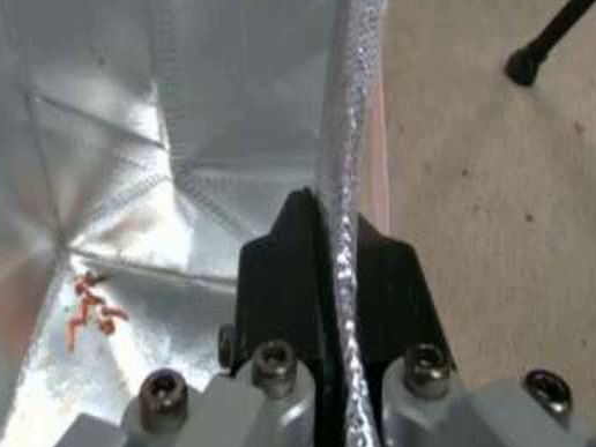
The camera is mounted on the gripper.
**Tell me the distance from the viewpoint to the spot at pixel (539,159). A rough figure will do. Tell me briefly.**
Looks like 500 mm.

**farther from camera: the spot at pixel (545,241) or the spot at pixel (461,74)? Answer in a sentence.**
The spot at pixel (461,74) is further.

**Measure how much further back the spot at pixel (461,31) is relative to the spot at pixel (429,252). A rough figure will do. Tell me briefly.**
164 mm, approximately.

**How far does the spot at pixel (394,38) lie from the point of view of this shot? A rough figure will do. Tell me briefly.**
Somewhere near 576 mm.

**Range to the spot at pixel (534,131)? A rough figure will do. Answer in a sentence.**
Its depth is about 520 mm.

